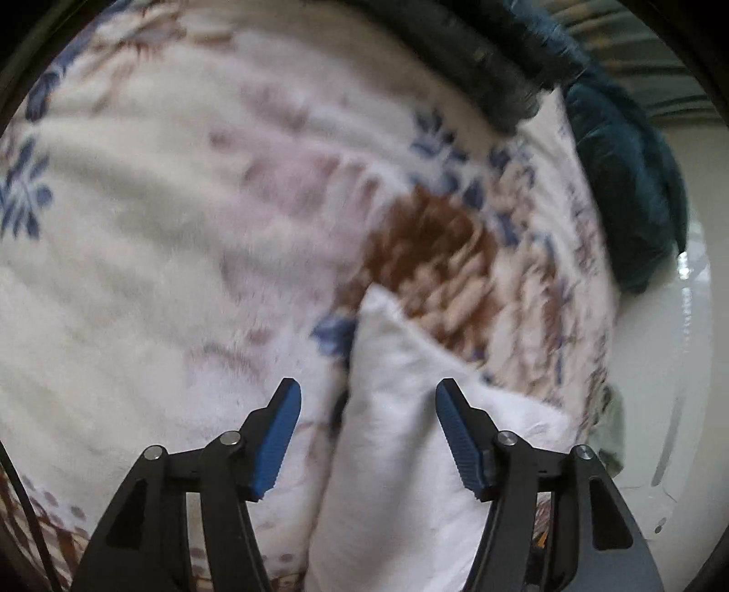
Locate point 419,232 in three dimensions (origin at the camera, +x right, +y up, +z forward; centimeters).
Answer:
(3.3, 5.3, 18.5)

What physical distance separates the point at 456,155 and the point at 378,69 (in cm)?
10.0

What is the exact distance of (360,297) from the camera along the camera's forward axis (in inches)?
6.44

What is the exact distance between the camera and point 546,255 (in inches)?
11.96

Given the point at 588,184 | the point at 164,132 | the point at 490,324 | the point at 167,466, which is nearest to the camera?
the point at 167,466

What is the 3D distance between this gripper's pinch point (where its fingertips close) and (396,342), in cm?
2.9

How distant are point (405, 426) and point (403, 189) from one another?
14.9 cm

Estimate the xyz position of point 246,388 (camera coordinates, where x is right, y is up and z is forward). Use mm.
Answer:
(-66, -42, 133)

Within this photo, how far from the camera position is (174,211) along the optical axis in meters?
0.108

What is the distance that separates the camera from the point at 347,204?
156mm

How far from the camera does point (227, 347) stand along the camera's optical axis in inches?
5.02

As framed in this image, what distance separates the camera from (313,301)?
149 mm

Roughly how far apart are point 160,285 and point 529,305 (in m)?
0.325

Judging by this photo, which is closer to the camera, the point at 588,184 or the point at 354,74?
the point at 354,74

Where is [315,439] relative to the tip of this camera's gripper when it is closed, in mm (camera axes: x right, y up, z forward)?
(-33, -43, 22)

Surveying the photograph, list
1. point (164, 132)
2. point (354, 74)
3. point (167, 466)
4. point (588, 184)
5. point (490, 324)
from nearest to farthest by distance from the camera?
point (167, 466), point (164, 132), point (354, 74), point (490, 324), point (588, 184)

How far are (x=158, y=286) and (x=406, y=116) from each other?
7.90 inches

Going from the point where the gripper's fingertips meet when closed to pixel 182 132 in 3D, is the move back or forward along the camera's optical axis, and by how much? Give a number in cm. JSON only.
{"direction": "back", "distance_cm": 2.6}

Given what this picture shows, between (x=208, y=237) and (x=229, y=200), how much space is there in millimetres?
22

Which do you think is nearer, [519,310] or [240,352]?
[240,352]

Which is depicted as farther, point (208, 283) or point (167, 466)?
point (208, 283)

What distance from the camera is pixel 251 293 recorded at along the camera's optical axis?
5.17 inches

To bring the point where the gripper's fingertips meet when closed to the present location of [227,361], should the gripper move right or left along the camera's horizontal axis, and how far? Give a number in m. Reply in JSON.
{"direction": "left", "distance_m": 0.073}

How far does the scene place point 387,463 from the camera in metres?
0.133

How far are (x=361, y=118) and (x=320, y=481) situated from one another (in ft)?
0.785

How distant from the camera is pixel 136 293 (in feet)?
0.335

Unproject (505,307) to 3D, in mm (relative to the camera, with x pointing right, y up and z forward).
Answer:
(128, 2, 246)
